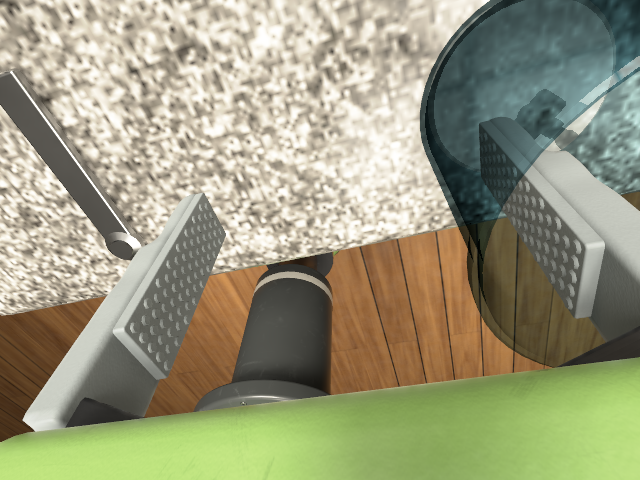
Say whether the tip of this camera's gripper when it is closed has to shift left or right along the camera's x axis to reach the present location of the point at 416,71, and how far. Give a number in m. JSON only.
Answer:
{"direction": "right", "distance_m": 0.039}

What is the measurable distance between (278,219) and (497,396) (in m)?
0.20

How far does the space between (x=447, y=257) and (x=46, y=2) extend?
4.607 feet

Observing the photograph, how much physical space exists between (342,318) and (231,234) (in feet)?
4.80

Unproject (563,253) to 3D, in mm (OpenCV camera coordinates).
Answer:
(53, 3, 82)

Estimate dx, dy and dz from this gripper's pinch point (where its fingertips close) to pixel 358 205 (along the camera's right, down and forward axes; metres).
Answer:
(0.016, 0.000, 0.081)

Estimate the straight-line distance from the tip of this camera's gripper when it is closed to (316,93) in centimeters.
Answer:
6.8

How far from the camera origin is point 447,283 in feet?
4.93

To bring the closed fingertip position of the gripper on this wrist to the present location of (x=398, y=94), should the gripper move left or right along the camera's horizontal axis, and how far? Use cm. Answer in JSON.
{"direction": "right", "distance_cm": 3.2}

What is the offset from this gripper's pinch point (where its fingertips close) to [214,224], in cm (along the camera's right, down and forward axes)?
(-5.0, 1.5, 0.7)

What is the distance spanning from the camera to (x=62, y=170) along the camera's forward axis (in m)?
0.21

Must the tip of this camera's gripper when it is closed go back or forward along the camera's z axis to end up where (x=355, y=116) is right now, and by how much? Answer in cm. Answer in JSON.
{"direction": "forward", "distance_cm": 4.9}

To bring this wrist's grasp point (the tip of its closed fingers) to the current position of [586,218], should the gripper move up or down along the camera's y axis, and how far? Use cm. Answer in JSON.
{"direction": "down", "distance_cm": 1.7}

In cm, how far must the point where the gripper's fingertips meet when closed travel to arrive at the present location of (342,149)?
6.7

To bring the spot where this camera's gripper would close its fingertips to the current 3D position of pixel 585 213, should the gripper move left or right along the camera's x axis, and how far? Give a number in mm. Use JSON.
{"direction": "right", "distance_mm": 48}

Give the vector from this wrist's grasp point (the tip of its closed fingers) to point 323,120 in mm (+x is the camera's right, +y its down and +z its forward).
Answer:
(-5, -41, 51)

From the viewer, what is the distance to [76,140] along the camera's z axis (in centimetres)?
20.8

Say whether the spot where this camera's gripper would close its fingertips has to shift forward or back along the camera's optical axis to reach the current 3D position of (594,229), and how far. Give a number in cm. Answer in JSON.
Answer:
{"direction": "back", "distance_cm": 7.0}

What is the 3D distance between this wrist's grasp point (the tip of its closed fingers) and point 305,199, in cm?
8.2

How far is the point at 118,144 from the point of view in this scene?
20.9cm
